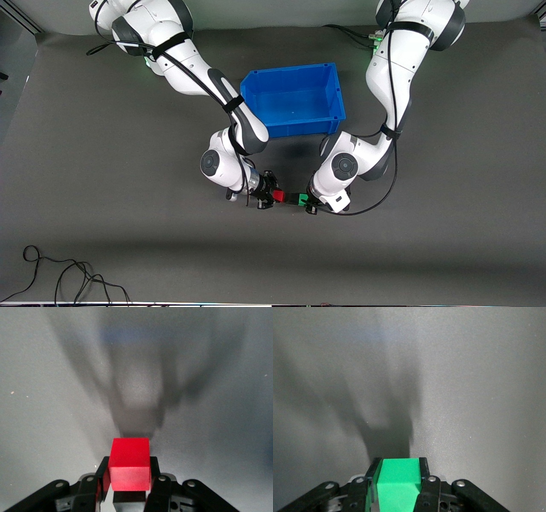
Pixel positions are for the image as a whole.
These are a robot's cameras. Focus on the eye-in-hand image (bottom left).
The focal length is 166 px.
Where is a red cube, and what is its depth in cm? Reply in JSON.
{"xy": [129, 463], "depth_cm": 13.9}
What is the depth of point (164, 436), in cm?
18.2
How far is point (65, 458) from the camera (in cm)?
20.5
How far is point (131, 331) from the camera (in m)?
0.12
